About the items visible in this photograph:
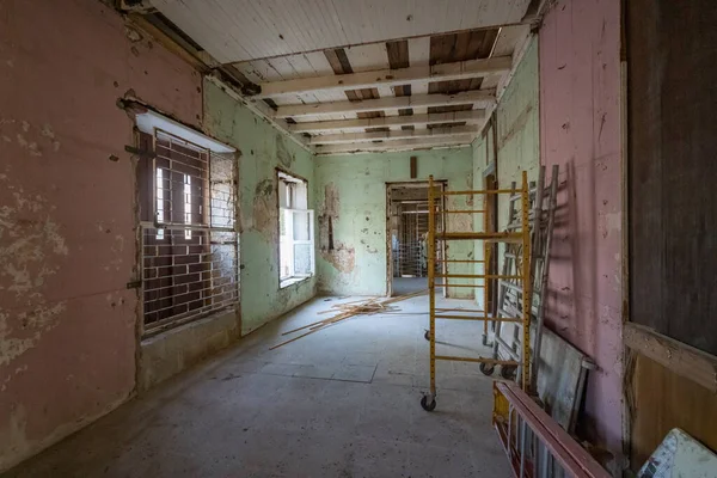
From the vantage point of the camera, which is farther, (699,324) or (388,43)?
(388,43)

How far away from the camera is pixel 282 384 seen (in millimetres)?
2410

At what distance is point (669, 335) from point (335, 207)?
17.4 feet

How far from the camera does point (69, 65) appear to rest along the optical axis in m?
1.83

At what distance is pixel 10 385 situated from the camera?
5.03 feet

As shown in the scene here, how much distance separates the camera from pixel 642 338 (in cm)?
127

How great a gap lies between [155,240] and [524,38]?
392 centimetres

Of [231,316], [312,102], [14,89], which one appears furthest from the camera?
[312,102]

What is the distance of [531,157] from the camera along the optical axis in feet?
8.45

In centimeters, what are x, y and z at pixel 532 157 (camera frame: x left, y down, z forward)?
(-151, -71, 255)

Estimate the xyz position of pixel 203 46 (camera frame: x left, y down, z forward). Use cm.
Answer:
(140, -174, 264)

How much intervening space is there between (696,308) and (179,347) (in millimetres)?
3331

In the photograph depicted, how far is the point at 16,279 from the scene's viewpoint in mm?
1571

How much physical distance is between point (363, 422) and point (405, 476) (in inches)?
18.8

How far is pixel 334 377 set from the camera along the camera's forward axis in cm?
253

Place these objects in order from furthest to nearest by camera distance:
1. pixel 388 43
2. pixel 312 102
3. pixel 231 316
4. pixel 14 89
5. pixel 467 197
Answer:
pixel 467 197
pixel 312 102
pixel 231 316
pixel 388 43
pixel 14 89

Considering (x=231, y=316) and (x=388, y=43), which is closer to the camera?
(x=388, y=43)

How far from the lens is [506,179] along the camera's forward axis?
11.1 ft

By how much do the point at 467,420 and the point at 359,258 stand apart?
4259mm

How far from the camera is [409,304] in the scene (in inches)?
208

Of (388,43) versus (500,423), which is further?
(388,43)

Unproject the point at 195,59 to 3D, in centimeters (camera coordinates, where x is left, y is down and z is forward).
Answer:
(155, -171, 278)

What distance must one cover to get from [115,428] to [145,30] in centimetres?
289
